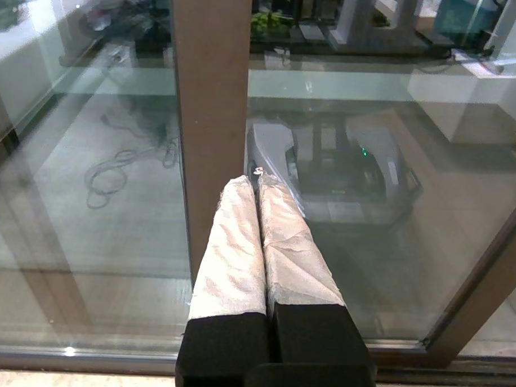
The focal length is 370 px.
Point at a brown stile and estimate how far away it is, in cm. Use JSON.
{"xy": [212, 129], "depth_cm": 47.5}
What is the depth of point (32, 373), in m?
0.991
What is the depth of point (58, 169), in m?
0.578
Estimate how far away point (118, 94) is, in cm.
48.4
